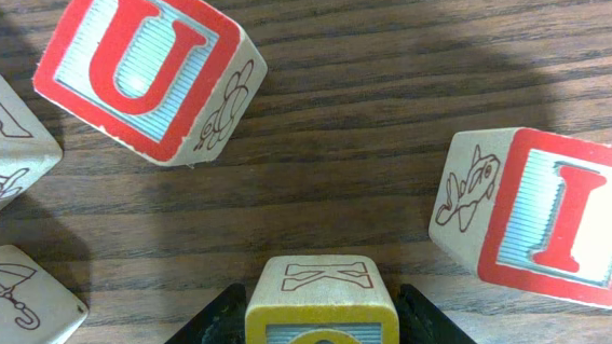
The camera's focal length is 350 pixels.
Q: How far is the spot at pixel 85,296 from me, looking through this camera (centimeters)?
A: 10.0 cm
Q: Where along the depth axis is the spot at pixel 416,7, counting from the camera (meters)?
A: 0.091 m
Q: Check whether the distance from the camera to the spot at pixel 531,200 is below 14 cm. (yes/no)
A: yes
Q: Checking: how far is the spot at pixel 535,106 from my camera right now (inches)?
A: 3.6 in
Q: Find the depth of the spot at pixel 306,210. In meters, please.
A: 0.096 m
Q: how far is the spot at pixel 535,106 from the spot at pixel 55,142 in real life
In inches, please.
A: 5.1 in
